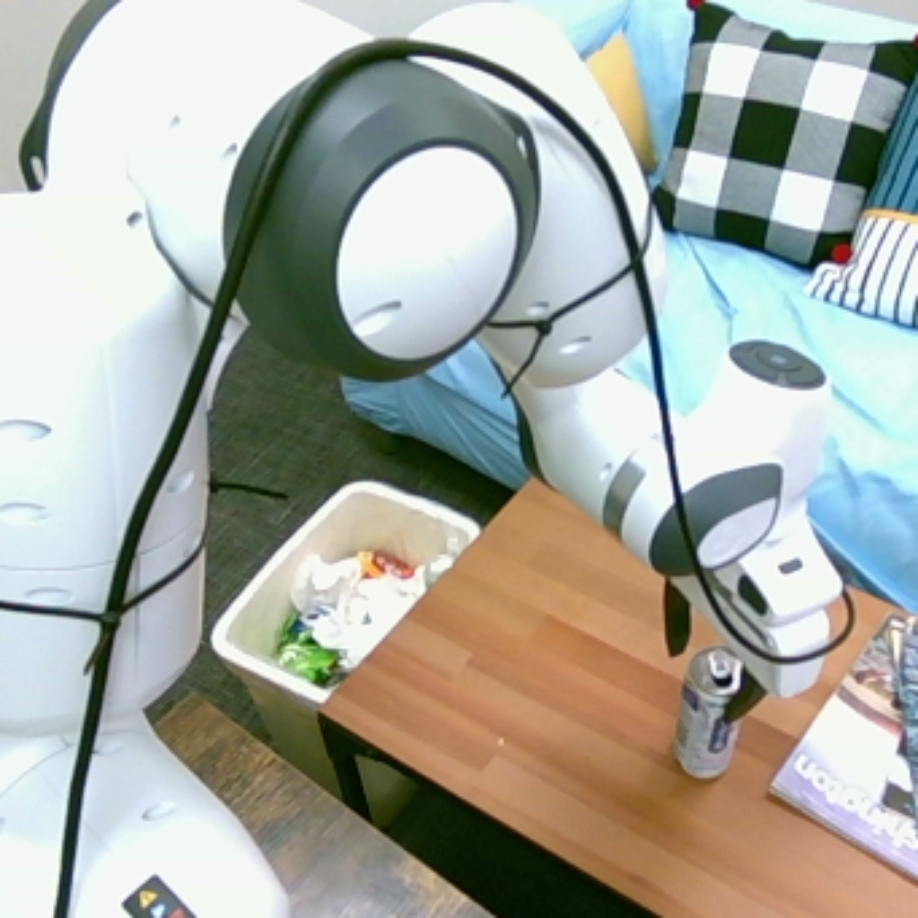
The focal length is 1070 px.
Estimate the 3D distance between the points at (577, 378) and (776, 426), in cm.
22.3
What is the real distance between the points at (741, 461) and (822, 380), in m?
0.080
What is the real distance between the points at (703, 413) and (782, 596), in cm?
15.6
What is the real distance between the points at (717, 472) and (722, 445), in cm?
2.0
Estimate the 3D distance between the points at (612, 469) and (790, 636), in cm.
19.4
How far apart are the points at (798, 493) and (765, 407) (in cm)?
9.0
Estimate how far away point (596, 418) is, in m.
0.725
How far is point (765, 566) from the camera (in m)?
0.778
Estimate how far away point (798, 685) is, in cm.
81.1
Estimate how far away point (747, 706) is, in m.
0.902
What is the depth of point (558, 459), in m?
0.739
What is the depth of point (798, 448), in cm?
72.1
